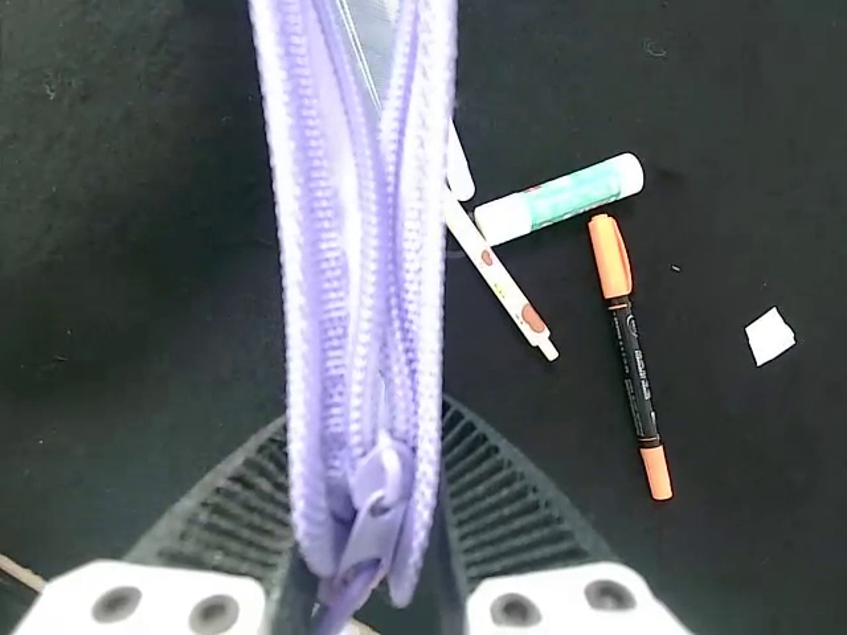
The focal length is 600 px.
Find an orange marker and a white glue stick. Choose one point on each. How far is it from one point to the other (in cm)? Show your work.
Orange marker: pixel (631, 359), depth ~ 28.9 cm
White glue stick: pixel (563, 199), depth ~ 27.9 cm
Gap across the image ~ 8.3 cm
Depth gap = 28.9 - 27.9 = 1.0 cm
Straight-line distance = sqrt(gap across the image**2 + depth gap**2) = sqrt(8.3**2 + 1.0**2) = 8.4 cm
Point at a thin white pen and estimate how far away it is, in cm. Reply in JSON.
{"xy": [502, 277], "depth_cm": 28.4}
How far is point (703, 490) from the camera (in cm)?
29.5
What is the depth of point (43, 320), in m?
0.266
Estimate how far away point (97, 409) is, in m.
0.266
